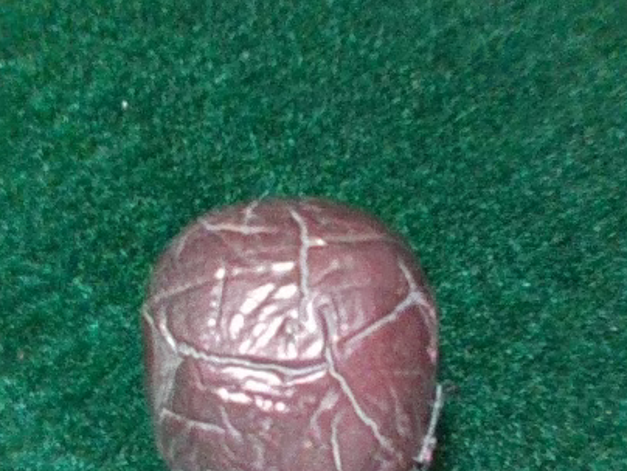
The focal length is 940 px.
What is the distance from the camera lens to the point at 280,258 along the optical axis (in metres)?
0.151

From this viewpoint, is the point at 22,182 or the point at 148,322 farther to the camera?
the point at 22,182

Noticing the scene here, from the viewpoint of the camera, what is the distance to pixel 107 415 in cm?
20.1

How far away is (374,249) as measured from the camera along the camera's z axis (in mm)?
155

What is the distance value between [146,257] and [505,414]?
0.281 feet

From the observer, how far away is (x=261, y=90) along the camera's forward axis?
20.8cm

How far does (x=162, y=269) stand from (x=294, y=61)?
0.068 metres

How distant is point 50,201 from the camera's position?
0.203m

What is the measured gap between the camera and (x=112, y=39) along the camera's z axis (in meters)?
0.206

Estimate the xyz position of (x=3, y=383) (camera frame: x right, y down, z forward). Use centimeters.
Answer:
(-6.5, 3.1, 20.0)

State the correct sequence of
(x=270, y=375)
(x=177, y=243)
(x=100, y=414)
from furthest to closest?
1. (x=100, y=414)
2. (x=177, y=243)
3. (x=270, y=375)

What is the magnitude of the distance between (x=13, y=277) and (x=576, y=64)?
132 mm

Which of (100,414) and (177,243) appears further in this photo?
(100,414)

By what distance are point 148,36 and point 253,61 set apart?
23mm

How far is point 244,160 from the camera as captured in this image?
0.206 meters

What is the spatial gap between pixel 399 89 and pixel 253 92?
0.032 m

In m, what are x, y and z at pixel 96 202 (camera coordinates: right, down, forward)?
(-0.046, -0.007, 0.203)

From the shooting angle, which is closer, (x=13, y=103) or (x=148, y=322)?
(x=148, y=322)

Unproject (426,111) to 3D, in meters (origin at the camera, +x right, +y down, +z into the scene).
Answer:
(0.025, -0.027, 0.210)

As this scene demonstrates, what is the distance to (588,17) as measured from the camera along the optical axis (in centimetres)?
21.4

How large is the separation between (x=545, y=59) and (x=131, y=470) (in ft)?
0.418

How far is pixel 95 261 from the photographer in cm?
20.3

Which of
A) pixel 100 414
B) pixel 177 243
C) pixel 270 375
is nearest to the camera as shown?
pixel 270 375
